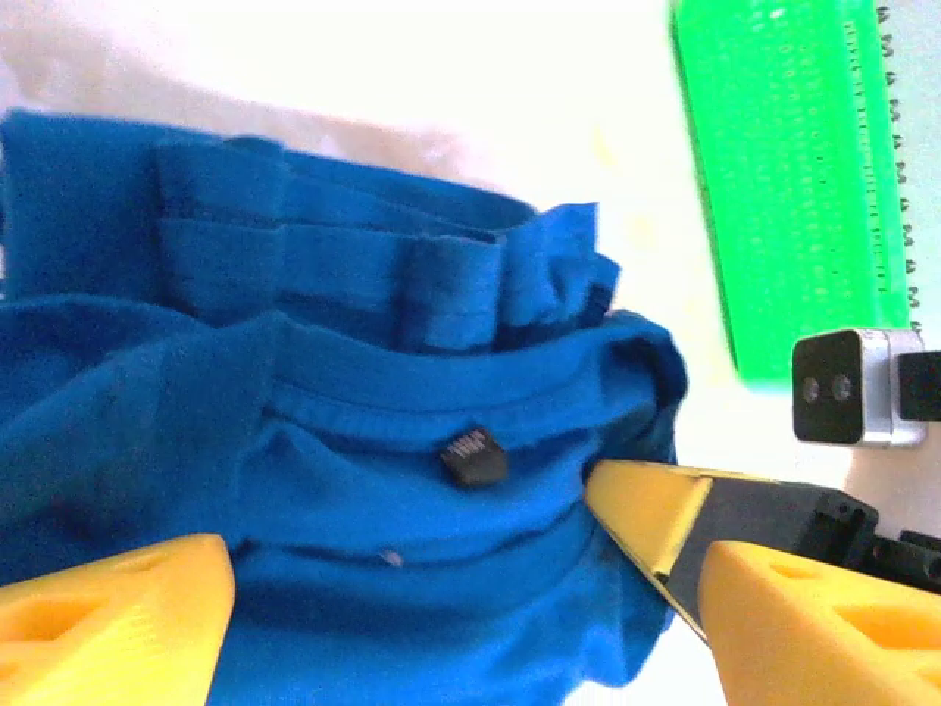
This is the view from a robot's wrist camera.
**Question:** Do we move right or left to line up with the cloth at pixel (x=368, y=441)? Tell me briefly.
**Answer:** Left, I think.

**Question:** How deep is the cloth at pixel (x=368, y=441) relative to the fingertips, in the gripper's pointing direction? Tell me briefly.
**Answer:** About 1.5 inches.

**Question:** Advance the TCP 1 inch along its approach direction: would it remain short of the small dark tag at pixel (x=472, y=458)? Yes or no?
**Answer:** yes

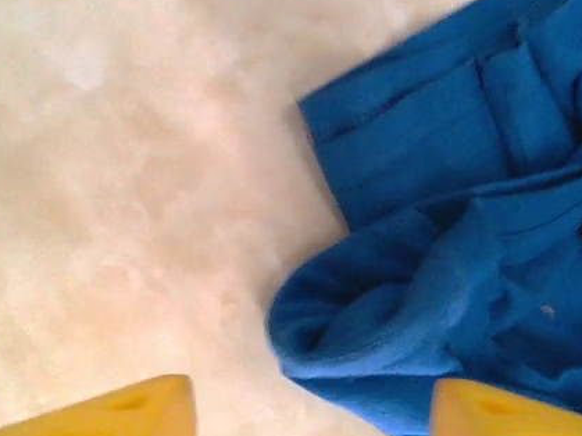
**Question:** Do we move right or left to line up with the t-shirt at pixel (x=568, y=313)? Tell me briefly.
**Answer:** Right, I think.

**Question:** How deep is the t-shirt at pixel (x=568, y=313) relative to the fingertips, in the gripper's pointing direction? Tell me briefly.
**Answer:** About 4.0 inches.

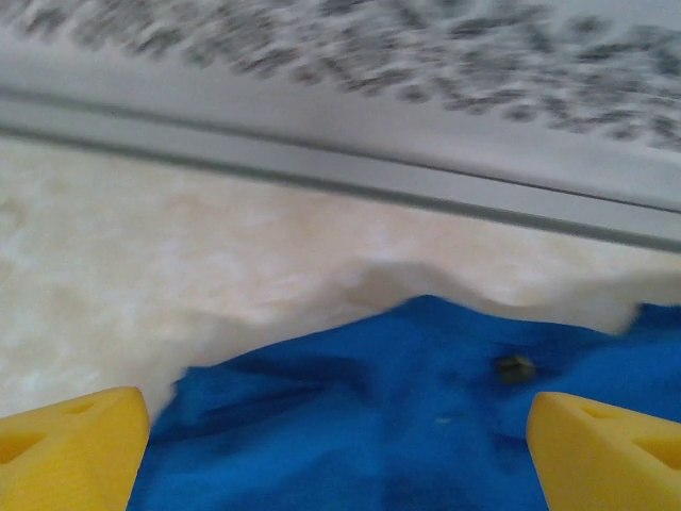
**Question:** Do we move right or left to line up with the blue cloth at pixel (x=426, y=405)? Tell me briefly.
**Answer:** Right, I think.

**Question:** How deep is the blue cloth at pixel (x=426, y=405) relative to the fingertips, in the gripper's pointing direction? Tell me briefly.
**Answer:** About 3.3 inches.

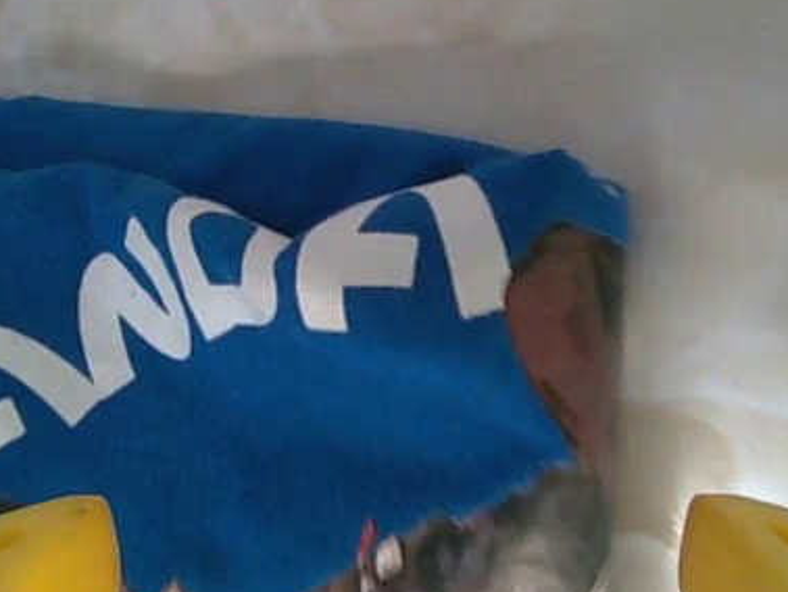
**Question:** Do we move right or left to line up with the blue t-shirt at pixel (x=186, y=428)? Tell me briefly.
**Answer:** Left, I think.

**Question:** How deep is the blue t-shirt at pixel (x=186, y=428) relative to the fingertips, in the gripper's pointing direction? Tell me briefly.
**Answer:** About 1.3 inches.

